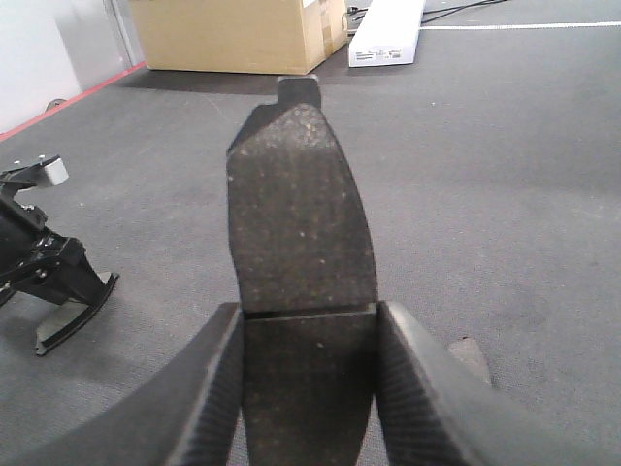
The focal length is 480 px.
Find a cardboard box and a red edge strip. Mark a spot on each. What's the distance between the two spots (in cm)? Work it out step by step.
Cardboard box: pixel (236, 36), depth ≈ 106.3 cm
Red edge strip: pixel (44, 116), depth ≈ 105.4 cm
Difference across the image ≈ 45.5 cm
Depth difference = 106.3 - 105.4 = 0.9 cm
Total distance = sqrt(difference across the image^2 + depth difference^2) = sqrt(45.5^2 + 0.9^2) = 45.5 cm
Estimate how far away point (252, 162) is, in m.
0.118
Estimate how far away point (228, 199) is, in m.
0.118
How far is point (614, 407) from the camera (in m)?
0.347
